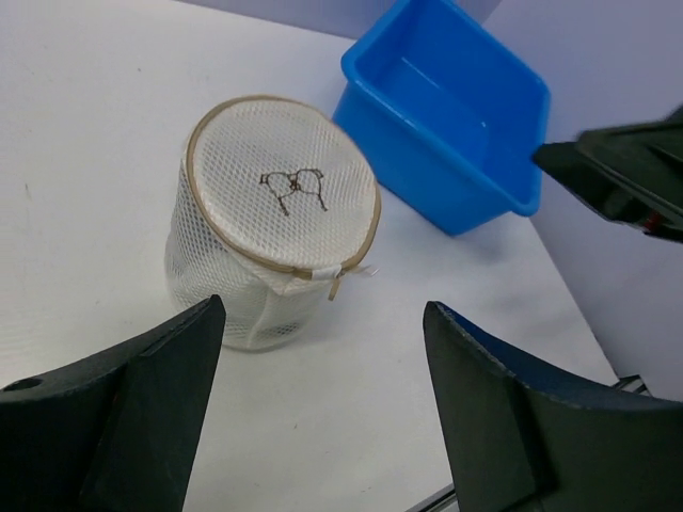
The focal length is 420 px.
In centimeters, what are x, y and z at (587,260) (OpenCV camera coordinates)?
(43.6, 0.3, 73.0)

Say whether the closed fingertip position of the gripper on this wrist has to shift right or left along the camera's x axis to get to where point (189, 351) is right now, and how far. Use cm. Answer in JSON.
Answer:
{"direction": "left", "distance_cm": 3.6}

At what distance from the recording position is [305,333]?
0.439m

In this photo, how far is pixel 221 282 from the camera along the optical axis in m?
0.326

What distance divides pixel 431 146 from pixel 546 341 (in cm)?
34.9

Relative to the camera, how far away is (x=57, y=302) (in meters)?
0.345

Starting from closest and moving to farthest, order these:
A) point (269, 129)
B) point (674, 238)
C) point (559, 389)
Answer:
1. point (559, 389)
2. point (674, 238)
3. point (269, 129)

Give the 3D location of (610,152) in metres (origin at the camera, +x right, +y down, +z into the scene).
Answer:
(0.147, -0.058, 0.224)

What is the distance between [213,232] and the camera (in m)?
0.290

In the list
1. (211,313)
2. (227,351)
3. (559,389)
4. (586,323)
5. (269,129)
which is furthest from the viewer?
(586,323)

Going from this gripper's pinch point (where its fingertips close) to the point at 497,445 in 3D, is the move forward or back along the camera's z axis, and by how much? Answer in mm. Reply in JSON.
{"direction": "back", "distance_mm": 68}

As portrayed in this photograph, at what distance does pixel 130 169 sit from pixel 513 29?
742 millimetres

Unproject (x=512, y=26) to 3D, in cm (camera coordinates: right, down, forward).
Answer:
(33.1, -44.6, 79.1)

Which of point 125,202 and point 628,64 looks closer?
point 125,202

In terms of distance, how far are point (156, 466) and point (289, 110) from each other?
31.1 centimetres

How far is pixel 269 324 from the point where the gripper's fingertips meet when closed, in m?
0.235

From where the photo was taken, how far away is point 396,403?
17.77 inches

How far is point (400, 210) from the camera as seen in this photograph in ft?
1.965

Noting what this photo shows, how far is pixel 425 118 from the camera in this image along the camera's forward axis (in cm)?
74.2

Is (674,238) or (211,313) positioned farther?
(674,238)

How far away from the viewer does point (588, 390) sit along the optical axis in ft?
0.237

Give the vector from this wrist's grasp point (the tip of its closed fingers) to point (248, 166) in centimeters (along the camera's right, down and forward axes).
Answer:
(-6.2, -8.6, 16.2)

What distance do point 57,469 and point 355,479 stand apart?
37.9 cm

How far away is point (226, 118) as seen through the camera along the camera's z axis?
320mm

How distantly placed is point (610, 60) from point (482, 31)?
0.211 metres

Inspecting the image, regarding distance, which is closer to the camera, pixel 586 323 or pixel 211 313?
pixel 211 313

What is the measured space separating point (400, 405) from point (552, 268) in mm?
424
